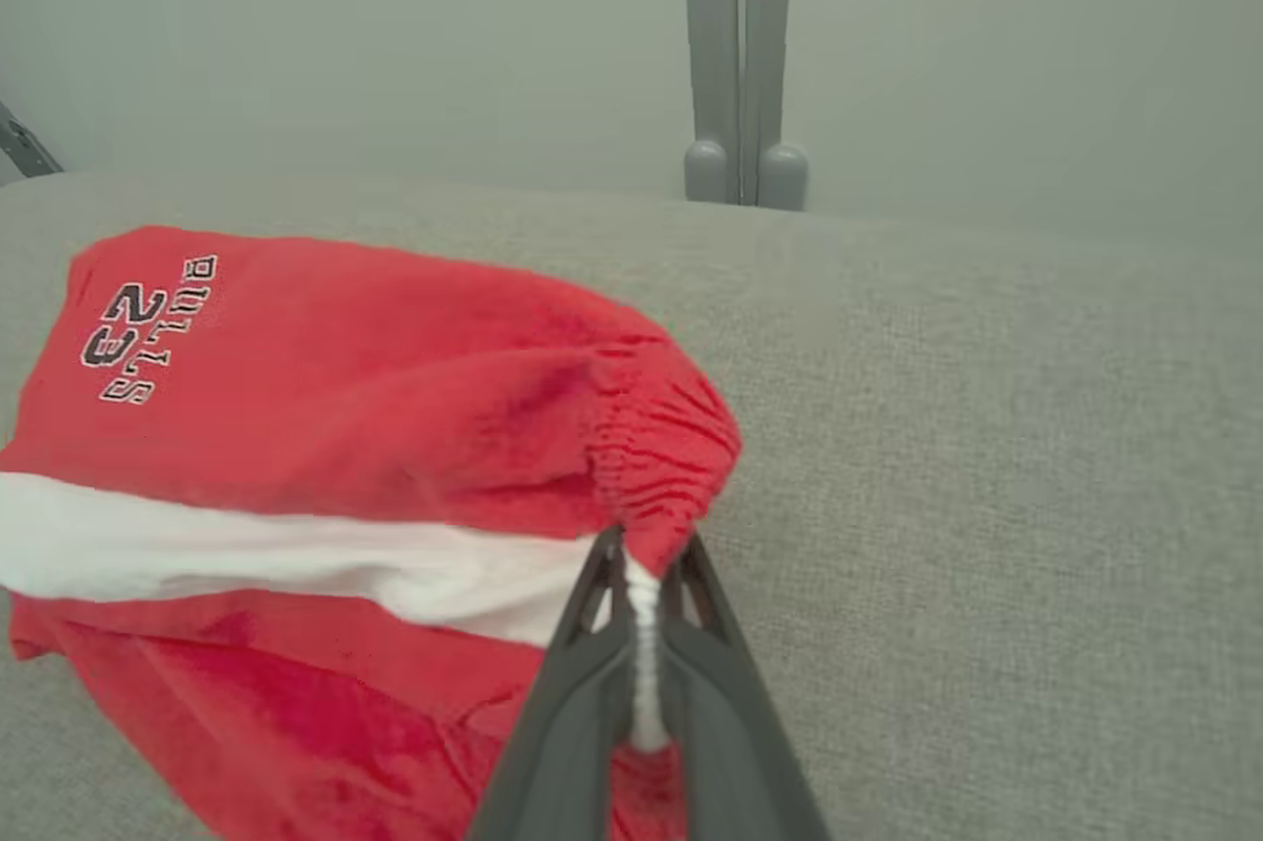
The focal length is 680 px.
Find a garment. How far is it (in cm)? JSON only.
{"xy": [342, 432], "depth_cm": 15.5}
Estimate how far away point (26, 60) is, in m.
0.78
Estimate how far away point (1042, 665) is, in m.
0.18
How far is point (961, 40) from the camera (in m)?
0.45
